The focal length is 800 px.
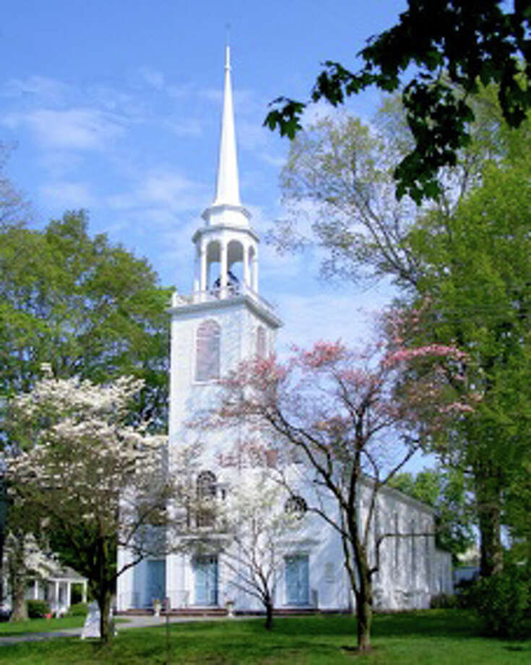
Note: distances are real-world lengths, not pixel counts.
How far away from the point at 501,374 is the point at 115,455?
9.80 m

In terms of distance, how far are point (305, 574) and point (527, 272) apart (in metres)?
16.7

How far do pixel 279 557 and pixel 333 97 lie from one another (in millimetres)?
26668

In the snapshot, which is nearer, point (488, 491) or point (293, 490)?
point (488, 491)

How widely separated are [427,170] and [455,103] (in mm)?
1113

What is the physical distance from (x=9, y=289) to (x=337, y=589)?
56.5ft

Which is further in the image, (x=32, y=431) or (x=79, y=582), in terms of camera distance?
(x=79, y=582)

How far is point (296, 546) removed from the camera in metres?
31.1

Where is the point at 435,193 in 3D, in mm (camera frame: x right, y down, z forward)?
(1317, -1079, 6188)

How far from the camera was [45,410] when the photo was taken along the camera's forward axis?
2322 centimetres

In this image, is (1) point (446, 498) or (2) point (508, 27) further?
(1) point (446, 498)

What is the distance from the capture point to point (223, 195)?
3697 cm

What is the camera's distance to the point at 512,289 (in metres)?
16.4

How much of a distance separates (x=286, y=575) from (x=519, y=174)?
18.6 m

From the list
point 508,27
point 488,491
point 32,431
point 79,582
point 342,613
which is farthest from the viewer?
point 79,582

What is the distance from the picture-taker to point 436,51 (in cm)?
549

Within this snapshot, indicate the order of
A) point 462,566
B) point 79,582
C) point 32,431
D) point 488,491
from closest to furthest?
1. point 488,491
2. point 32,431
3. point 79,582
4. point 462,566

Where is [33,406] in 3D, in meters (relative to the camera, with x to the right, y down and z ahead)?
(-6.68, 2.13, 22.98)

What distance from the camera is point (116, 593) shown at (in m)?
33.4

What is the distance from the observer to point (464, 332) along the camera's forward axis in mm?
19531

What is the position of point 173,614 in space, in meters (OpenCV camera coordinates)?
(-3.60, 10.94, 31.03)

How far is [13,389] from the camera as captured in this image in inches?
1249

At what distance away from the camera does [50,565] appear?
3784 cm
